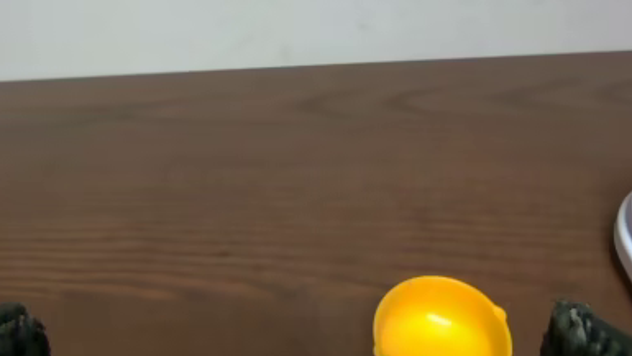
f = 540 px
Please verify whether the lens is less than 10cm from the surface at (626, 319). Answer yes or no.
No

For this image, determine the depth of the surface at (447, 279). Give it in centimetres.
Its depth is about 29.9cm.

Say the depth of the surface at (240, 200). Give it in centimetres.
The camera is 40.7cm from the surface at (240, 200).

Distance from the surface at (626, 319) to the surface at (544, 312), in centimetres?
~4.3cm

